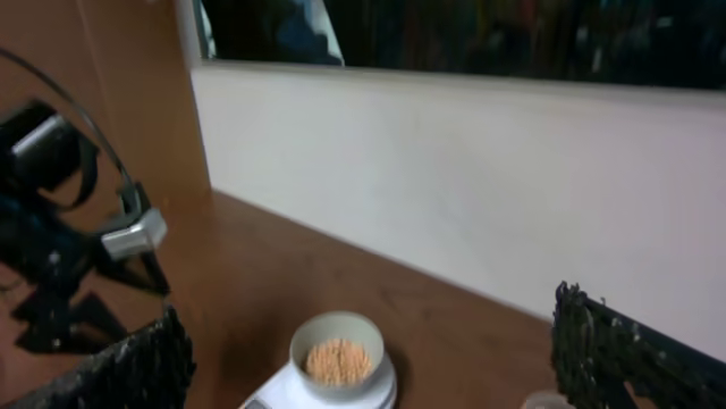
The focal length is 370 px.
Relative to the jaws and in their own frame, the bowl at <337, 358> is 3.1 cm to the left, 32.1 cm down and 28.7 cm forward.
